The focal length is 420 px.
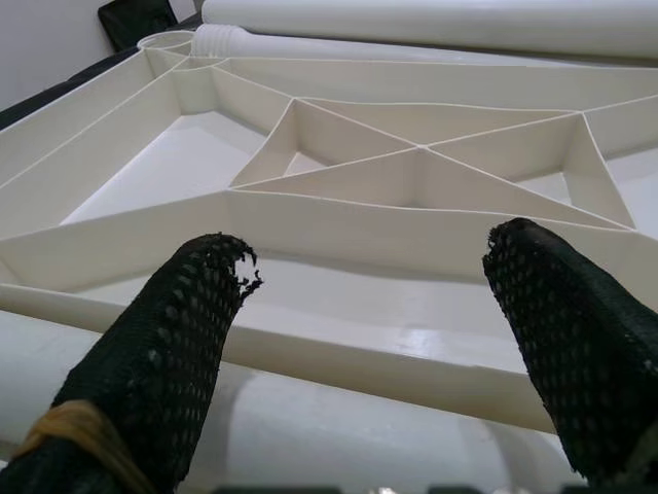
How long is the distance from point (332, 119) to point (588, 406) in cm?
21.3

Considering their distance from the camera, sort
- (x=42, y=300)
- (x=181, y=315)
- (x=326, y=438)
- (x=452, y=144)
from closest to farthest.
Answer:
(x=181, y=315), (x=326, y=438), (x=42, y=300), (x=452, y=144)

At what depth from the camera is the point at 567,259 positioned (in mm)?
74

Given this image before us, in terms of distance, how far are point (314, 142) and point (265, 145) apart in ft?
0.144

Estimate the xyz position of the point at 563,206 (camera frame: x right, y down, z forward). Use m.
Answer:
(0.092, -0.015, 0.164)

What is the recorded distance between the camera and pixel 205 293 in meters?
0.078

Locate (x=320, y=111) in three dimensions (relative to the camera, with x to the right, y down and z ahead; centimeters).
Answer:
(-0.6, -8.0, 25.2)

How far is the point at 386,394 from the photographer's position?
0.131 metres

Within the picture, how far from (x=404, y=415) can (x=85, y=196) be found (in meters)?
0.246

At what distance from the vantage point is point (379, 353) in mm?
125

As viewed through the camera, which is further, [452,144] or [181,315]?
[452,144]

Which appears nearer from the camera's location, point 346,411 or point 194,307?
point 194,307

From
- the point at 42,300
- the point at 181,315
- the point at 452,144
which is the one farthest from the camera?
the point at 452,144

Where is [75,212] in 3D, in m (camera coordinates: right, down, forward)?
(-0.158, -0.019, 0.258)

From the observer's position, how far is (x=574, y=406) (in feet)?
0.223

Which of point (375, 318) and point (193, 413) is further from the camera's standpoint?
point (375, 318)

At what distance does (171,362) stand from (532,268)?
0.067 m

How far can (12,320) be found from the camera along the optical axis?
14.6 centimetres

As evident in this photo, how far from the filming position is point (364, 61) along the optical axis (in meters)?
0.299

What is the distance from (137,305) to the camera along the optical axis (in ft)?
0.224

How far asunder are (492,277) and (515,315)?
0.012m

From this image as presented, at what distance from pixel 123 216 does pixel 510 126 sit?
210mm

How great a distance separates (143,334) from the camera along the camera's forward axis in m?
0.062
